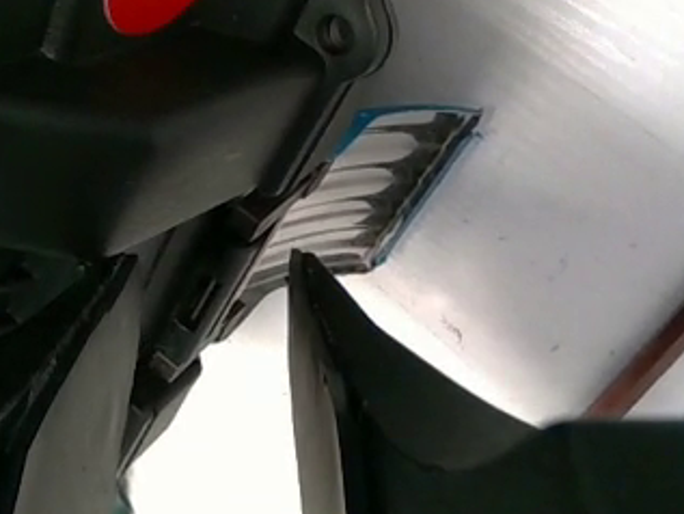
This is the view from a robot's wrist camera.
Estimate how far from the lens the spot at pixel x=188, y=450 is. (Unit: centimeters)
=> 36.7 cm from the camera.
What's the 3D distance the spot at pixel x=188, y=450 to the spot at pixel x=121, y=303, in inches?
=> I get 9.8 in.
